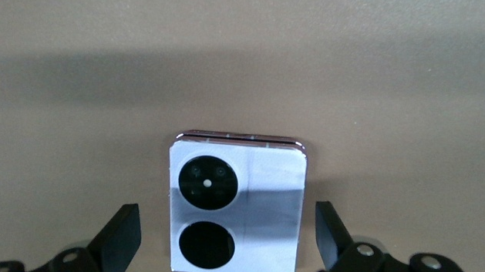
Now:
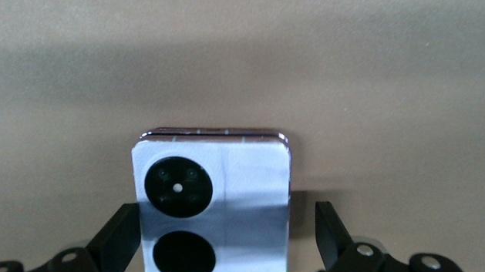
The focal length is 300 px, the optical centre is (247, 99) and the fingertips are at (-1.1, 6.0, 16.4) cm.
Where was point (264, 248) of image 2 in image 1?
[278, 241]
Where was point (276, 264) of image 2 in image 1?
[287, 257]
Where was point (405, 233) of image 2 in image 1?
[407, 231]
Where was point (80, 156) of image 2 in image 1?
[120, 152]
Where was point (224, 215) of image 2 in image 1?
[246, 209]
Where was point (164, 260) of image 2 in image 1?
[188, 246]
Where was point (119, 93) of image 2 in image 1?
[159, 98]
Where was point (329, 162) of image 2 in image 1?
[339, 168]
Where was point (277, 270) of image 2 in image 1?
[287, 263]
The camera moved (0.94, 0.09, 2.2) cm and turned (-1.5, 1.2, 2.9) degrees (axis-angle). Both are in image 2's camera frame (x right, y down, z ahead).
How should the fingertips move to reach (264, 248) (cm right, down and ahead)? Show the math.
Same point in image 1: (278, 241)
Lens distortion: small
Without the rotation = (278, 241) rotated by (1.5, -1.2, -2.9) degrees = (278, 230)
Shift in y = 230 − 248 = -18 px
Pixels from centre = 230 − 99 = 131 px
Depth = (focal length × move down − pixels from centre × move ahead) ÷ shift = (300 × 0.09 − 131 × 2.2) ÷ (-18) = (27 − 288.2) ÷ (-18) = -261.2 ÷ (-18) = 14.5 cm
Right of the camera = (x − centre x) × depth ÷ focal length = (264 − 247) × 14.5 ÷ 300 = 0.8 cm
Down from the camera = (y − centre y) × depth ÷ focal length = (248 − 99) × 14.5 ÷ 300 = 7.2 cm
From the fingertips = (right, down, depth) − fingertips = (0.8, 7.2, 14.5) − (-1.1, 6.0, 16.4) = (1.9, 1.2, -1.9) cm
Would the fingertips close on that exact spot? maybe
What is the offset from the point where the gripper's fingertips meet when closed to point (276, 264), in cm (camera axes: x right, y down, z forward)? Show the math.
Same point in image 1: (287, 257)
Lens distortion: small
Without the rotation = (287, 257) rotated by (1.5, -1.2, -2.9) degrees = (288, 245)
Shift in y = 245 − 264 = -19 px
Pixels from centre = 245 − 99 = 146 px
Depth = (focal length × move down − pixels from centre × move ahead) ÷ shift = (300 × 0.09 − 146 × 2.2) ÷ (-19) = (27 − 321.2) ÷ (-19) = -294.2 ÷ (-19) = 15.5 cm
Right of the camera ≈ 1.5 cm
Down from the camera ≈ 8.7 cm
From the fingertips = (right, down, depth) − fingertips = (1.5, 8.7, 15.5) − (-1.1, 6.0, 16.4) = (2.6, 2.7, -0.9) cm
Would the fingertips close on that exact spot? no
